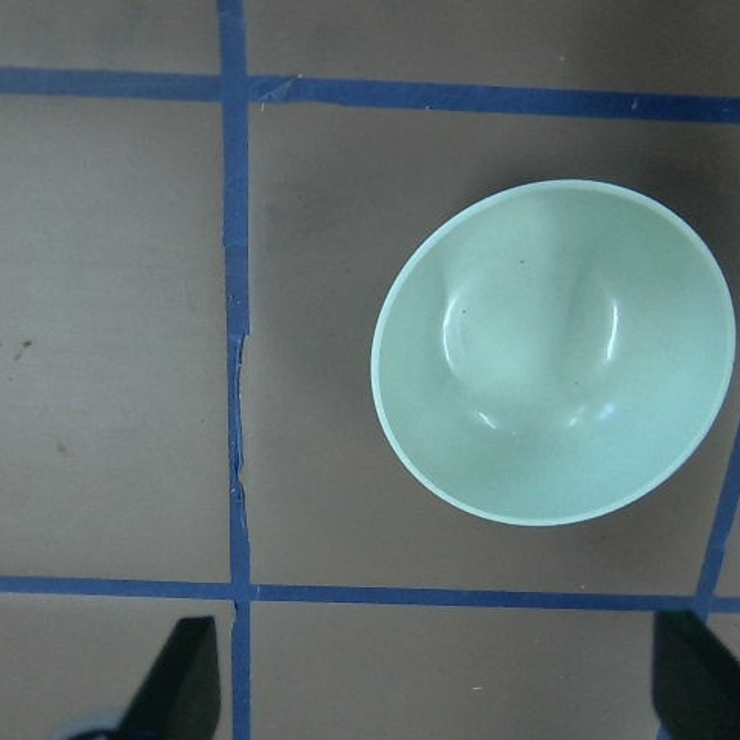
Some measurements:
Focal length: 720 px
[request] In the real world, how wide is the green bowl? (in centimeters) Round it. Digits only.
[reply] 13
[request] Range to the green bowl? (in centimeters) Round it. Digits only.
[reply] 31
